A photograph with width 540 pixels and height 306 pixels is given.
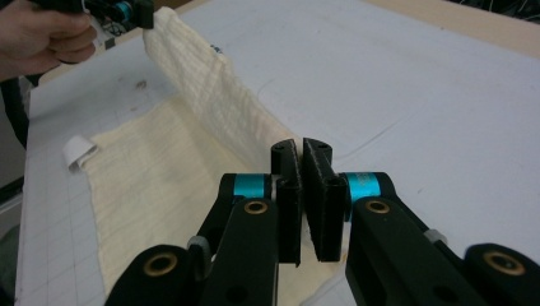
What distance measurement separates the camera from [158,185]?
10.59 inches

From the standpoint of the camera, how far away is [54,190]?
29.9cm

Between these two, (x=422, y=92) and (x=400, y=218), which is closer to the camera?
(x=400, y=218)

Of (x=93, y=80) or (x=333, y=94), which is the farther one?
(x=93, y=80)

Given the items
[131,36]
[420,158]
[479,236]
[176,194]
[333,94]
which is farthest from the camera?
[131,36]

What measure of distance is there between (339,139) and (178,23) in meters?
0.183

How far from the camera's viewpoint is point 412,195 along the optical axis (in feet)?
0.675

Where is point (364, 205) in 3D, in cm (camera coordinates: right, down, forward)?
(2.4, 1.3, 6.9)

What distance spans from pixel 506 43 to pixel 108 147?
44.7 centimetres

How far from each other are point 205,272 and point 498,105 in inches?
11.22

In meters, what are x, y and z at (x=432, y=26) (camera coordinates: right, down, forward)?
(0.196, -0.152, 0.331)

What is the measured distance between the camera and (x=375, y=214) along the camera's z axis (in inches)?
2.58

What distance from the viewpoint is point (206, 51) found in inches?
9.34

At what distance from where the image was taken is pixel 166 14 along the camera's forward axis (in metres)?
0.263

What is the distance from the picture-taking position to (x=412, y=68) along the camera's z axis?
29.2 centimetres

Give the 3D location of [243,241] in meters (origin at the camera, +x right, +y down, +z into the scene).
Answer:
(-0.005, 0.019, 0.058)

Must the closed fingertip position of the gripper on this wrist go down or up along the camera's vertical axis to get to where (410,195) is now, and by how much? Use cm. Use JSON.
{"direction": "down", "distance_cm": 2.6}

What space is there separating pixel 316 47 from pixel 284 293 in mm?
292

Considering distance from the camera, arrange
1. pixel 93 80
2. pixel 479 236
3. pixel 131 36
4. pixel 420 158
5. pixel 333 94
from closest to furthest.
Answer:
1. pixel 479 236
2. pixel 420 158
3. pixel 333 94
4. pixel 93 80
5. pixel 131 36

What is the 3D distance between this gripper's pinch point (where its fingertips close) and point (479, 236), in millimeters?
151

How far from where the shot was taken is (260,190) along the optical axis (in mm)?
84

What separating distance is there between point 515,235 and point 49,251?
1.197 ft

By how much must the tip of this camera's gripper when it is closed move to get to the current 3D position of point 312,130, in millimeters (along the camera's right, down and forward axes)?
(33, -28, 156)

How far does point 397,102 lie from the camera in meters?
0.266

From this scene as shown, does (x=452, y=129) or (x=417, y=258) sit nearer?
(x=417, y=258)

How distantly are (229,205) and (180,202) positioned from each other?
7.32 inches

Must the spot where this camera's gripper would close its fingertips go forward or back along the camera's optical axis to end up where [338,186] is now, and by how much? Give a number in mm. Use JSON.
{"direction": "back", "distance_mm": 36}
